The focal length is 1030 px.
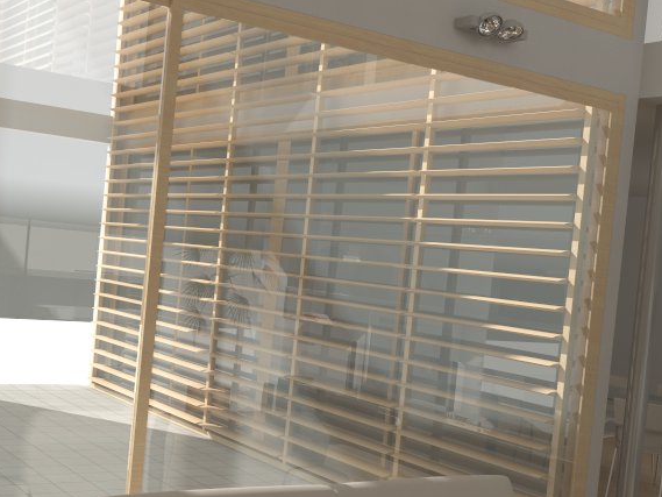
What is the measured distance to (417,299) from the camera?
4.89 metres

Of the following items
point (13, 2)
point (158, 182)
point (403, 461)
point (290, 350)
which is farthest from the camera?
point (403, 461)

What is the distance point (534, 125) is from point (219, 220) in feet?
6.07

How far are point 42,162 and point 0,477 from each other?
3.92 feet

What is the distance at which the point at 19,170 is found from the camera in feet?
12.7

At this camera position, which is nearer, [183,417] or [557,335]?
[183,417]

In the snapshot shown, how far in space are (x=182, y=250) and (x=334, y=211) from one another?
2.49 ft

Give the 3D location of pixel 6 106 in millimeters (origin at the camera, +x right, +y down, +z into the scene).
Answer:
(-1189, -518, 3829)

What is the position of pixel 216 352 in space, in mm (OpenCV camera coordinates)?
(-477, 434, 4315)

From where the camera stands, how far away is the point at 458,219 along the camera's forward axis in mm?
5011

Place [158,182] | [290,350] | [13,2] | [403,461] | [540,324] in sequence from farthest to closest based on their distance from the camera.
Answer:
[540,324], [403,461], [290,350], [158,182], [13,2]

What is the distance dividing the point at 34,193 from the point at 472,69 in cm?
222

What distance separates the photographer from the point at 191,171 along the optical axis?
4221mm

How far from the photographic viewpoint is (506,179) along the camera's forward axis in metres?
5.17

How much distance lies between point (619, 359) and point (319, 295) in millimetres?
8017

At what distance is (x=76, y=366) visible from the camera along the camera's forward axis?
401cm

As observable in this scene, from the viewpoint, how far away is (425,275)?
491 centimetres

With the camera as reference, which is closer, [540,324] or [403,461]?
[403,461]

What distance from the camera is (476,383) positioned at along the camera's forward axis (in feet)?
16.8

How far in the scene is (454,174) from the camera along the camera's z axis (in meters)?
4.98

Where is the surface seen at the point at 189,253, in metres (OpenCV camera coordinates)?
(-0.58, 0.02, 4.23)

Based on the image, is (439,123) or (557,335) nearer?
(439,123)

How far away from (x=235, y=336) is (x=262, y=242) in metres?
0.42
